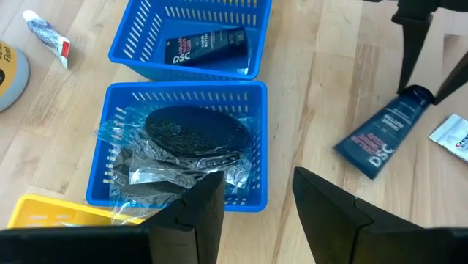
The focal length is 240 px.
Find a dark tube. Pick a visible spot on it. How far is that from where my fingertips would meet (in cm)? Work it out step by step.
Where the fingertips would meet: pixel (257, 176), depth ≈ 11.0 cm
Dark tube: pixel (368, 147), depth ≈ 22.6 cm
Ahead = object depth - fingertip depth = 22.6 - 11.0 = 11.6 cm
Right of the fingertips ≈ 11.7 cm
Down from the fingertips ≈ -0.6 cm
Distance = √(ahead² + right² + down²) = √(11.6² + 11.7² + (-0.6)²) = 16.5 cm
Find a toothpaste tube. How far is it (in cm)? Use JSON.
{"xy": [55, 41], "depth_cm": 28.9}
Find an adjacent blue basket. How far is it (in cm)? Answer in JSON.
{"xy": [158, 20], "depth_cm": 29.7}
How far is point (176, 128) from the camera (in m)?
0.200
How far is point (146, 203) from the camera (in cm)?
18.1
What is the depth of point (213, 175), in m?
0.095
